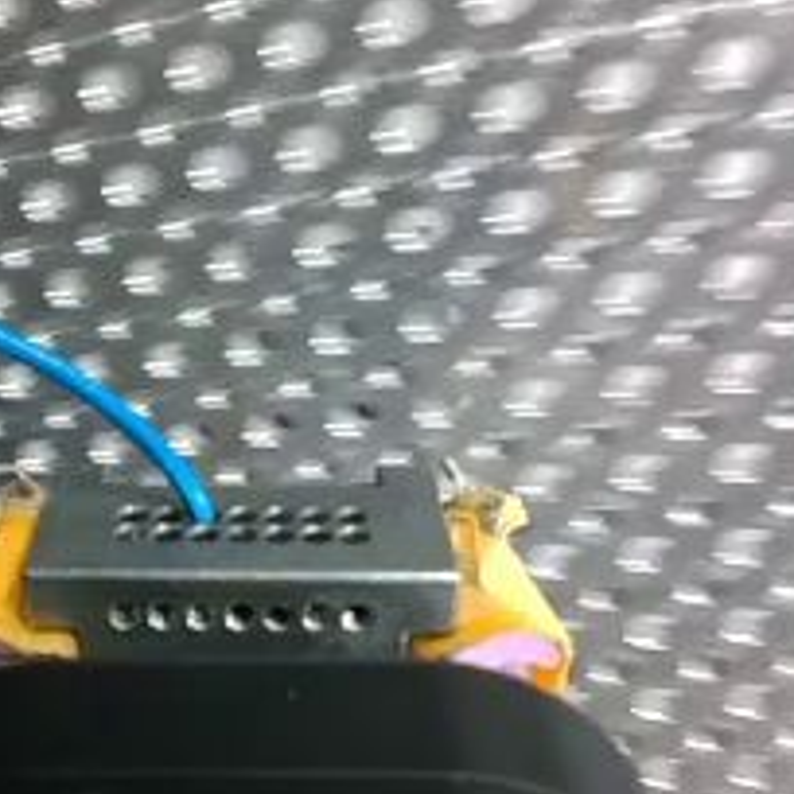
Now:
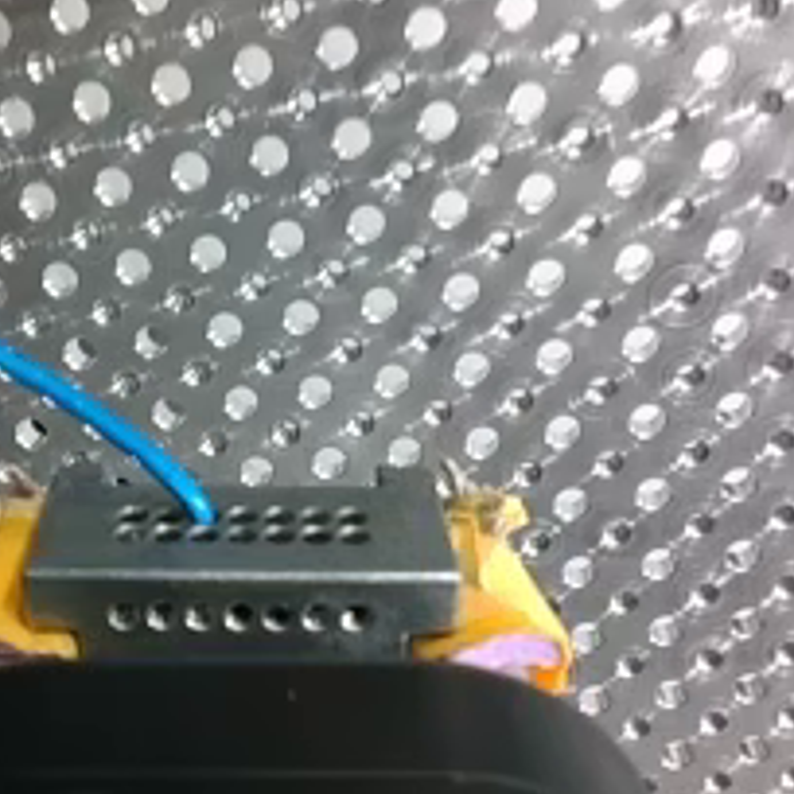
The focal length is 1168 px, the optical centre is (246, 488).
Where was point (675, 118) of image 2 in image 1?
out of view
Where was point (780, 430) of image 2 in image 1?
out of view
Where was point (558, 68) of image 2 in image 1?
out of view
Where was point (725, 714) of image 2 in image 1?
out of view
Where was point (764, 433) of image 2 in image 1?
out of view
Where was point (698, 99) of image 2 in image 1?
out of view
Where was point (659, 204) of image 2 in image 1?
out of view
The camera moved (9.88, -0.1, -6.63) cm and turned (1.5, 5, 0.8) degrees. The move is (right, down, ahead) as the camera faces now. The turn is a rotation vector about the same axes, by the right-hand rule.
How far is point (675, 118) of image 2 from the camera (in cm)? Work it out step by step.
Same point in image 1: out of view, so can't triangulate
Estimated depth: about 27.3 cm
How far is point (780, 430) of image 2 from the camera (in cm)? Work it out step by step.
Same point in image 1: out of view, so can't triangulate
Estimated depth: about 31.2 cm
